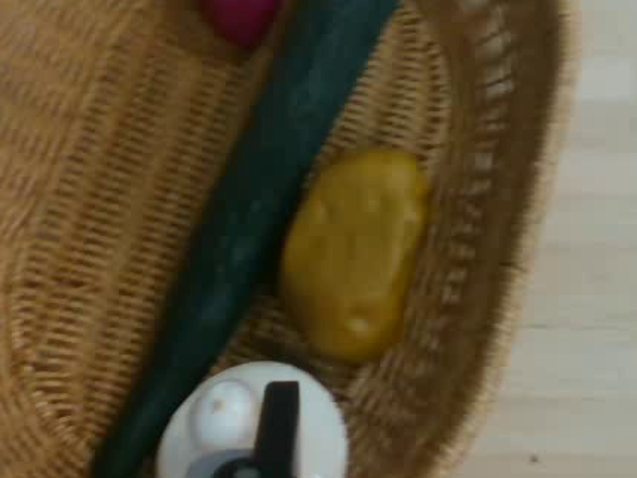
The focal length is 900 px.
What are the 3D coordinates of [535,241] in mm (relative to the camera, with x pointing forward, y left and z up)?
(341, -83, -1)

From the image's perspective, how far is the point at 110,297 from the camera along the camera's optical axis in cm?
41.1

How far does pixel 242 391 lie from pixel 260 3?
0.183 metres

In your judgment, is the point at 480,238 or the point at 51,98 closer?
the point at 480,238

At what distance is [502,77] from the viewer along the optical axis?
40.6 centimetres

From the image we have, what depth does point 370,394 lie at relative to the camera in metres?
0.388

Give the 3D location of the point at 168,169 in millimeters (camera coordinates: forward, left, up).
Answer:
(428, 71, 33)

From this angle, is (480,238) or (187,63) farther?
(187,63)

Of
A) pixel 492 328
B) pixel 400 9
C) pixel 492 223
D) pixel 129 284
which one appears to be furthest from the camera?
pixel 400 9

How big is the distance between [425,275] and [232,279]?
3.41 inches

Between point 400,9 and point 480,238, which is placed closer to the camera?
point 480,238

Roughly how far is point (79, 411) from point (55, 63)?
0.540ft

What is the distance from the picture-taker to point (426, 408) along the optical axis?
1.175 ft

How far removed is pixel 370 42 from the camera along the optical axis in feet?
1.227

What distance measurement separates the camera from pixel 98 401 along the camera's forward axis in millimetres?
399

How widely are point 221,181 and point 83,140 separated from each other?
8.9 cm

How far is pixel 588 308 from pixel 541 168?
93 mm

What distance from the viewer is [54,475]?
1.256ft

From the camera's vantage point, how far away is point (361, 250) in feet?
1.187

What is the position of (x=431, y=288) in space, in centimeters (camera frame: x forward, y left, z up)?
(39.4, -5.0, -2.2)

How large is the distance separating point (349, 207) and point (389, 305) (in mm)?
43

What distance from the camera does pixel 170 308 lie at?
0.384 meters

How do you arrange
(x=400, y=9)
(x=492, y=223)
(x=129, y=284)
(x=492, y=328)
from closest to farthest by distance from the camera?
(x=492, y=328), (x=492, y=223), (x=129, y=284), (x=400, y=9)
